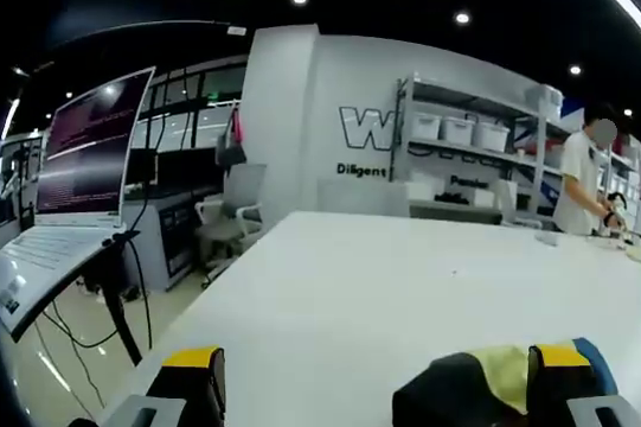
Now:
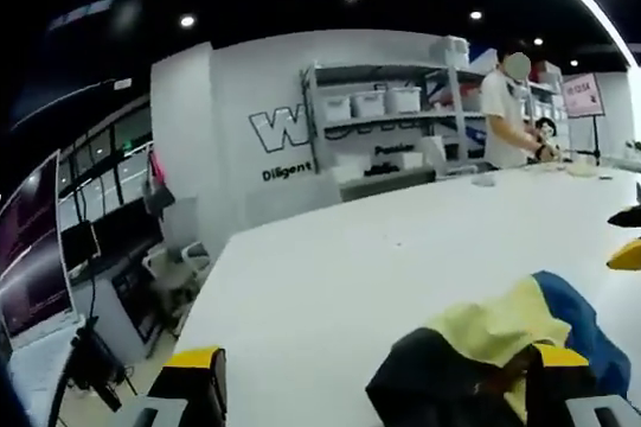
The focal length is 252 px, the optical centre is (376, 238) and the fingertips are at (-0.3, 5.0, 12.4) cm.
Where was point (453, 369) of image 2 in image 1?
[481, 403]
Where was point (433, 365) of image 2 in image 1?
[464, 393]
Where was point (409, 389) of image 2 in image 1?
[434, 407]
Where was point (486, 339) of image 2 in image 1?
[517, 384]
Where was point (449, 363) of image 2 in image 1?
[479, 396]
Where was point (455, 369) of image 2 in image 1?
[482, 404]
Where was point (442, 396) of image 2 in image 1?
[459, 424]
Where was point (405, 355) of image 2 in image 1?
[442, 374]
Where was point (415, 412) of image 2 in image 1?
out of view
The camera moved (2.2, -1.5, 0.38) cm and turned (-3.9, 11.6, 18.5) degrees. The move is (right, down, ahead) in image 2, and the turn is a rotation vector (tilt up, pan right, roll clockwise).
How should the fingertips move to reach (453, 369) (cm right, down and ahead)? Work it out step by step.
Same point in image 1: (481, 403)
Lens distortion: too large to triangulate
Depth ≈ 18.5 cm
Right of the camera ≈ 6.5 cm
Down from the camera ≈ 11.0 cm
Offset = (right, down, depth) - fingertips = (6.5, 11.0, 18.5) - (-0.3, 5.0, 12.4) = (6.8, 6.0, 6.1) cm
Between the fingers? no
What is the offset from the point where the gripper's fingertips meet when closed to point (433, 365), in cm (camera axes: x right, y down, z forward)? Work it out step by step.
Same point in image 1: (464, 393)
Lens distortion: too large to triangulate
Depth ≈ 18.1 cm
Right of the camera ≈ 4.6 cm
Down from the camera ≈ 10.2 cm
Offset = (right, down, depth) - fingertips = (4.6, 10.2, 18.1) - (-0.3, 5.0, 12.4) = (4.9, 5.2, 5.7) cm
Between the fingers? no
